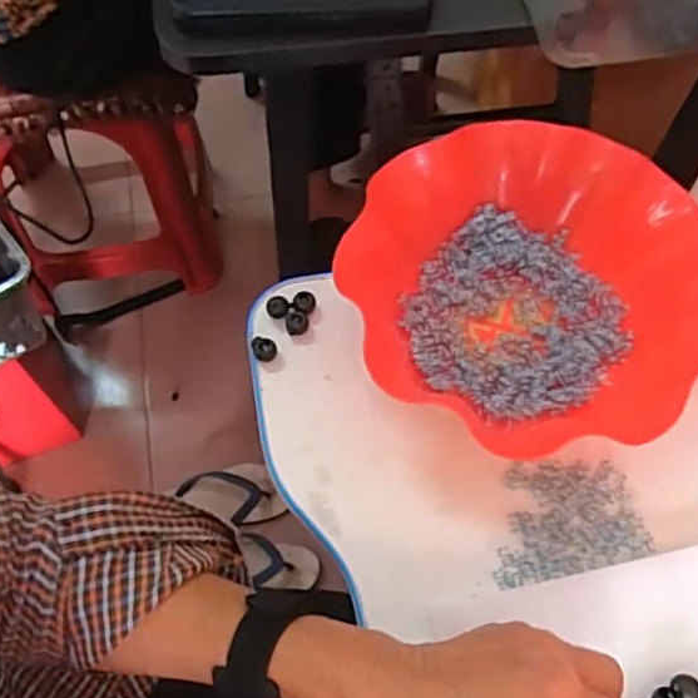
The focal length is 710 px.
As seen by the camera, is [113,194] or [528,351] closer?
[528,351]

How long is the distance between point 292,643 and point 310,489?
12.9 centimetres

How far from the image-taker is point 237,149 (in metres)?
1.413

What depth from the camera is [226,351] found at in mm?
1171

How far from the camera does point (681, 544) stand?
42.7cm

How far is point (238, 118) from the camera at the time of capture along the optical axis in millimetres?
1423

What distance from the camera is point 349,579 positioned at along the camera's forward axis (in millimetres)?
408

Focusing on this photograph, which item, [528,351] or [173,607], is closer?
[173,607]

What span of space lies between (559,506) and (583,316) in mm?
135

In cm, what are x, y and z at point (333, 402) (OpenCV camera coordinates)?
(-1.1, 3.8, 46.6)

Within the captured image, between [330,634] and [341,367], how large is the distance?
0.643ft

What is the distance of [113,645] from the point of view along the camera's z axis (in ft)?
1.071

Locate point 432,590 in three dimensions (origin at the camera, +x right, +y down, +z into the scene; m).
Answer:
(0.048, 0.143, 0.402)

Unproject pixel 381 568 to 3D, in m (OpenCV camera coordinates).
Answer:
(0.019, 0.132, 0.411)

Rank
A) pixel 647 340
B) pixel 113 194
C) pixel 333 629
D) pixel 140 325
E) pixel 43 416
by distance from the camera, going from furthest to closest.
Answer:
pixel 113 194 > pixel 140 325 > pixel 43 416 > pixel 647 340 > pixel 333 629

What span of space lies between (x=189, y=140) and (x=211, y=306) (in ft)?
1.222

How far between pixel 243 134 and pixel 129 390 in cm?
55.5

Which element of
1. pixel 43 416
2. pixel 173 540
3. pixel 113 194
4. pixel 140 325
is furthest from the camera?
pixel 113 194

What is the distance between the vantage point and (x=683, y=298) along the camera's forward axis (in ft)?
1.486

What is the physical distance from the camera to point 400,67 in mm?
622

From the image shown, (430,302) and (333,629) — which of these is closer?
(333,629)

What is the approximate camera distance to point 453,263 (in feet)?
1.662

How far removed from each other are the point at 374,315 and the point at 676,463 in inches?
8.36
